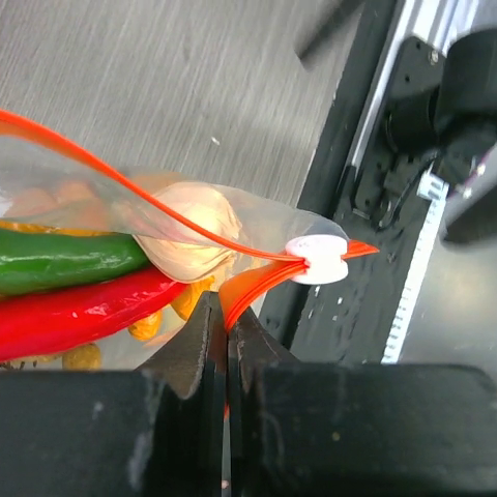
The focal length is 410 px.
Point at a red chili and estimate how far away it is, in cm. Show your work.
Pixel: (27, 320)
Edges: (45, 293), (58, 352)
Apparent size = sqrt((58 - 45)^2 + (352 - 293)^2) = 60 px
True size ≈ 2.7 cm
Depth = focal length * true size / apparent size = 410 * 2.7 / 60 = 18.4 cm
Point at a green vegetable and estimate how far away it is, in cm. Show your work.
Pixel: (6, 260)
Edges: (20, 293), (25, 233)
Apparent size = sqrt((25 - 20)^2 + (293 - 233)^2) = 60 px
True size ≈ 2.7 cm
Depth = focal length * true size / apparent size = 410 * 2.7 / 60 = 18.4 cm
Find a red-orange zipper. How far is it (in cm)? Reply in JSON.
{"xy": [259, 283], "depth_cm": 11.4}
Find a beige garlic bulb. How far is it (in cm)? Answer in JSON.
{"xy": [195, 255], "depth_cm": 17.4}
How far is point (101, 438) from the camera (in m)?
0.031
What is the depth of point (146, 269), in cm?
19.5
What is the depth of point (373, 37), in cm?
42.0
